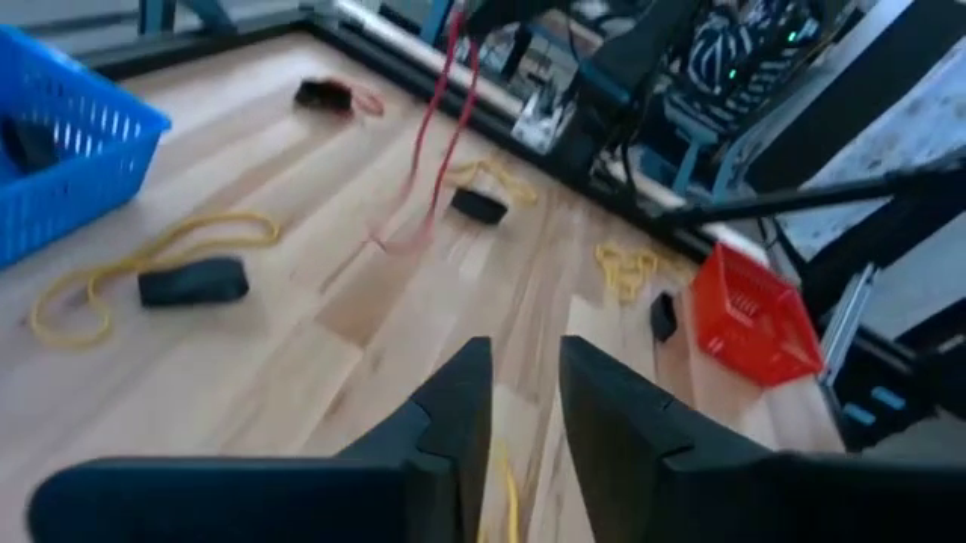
From the fingertips, how would one move along the gripper's axes to arrive at the blue basket at [55, 95]? Tell me briefly.
=> 0.269m left, 0.058m up and 0.212m forward from the fingertips.
What's the left-right separation from the fingertips to the red basket at [752, 346]? Tell me briefly.
=> Roughly 0.242m right.
Compute the depth of the red basket at [752, 346] in camera coordinates. Answer in a sentence.
=> I'd estimate 0.462m.
